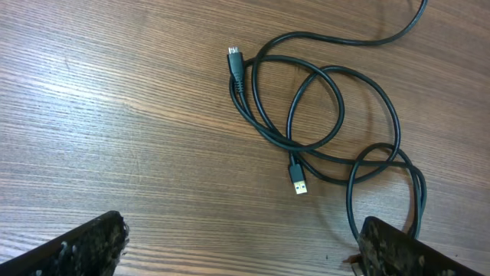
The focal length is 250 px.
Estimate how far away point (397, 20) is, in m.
0.31
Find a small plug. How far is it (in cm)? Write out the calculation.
Position in the image: (296, 173)
Edge pixels: (294, 164), (301, 193)
Apparent size = sqrt((301 - 294)^2 + (193 - 164)^2) = 30 px
Actual size ≈ 3.2 cm
Distance from the camera = focal length * actual size / apparent size = 250 * 3.2 / 30 = 26.7 cm
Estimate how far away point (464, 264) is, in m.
0.32
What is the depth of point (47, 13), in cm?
21.9
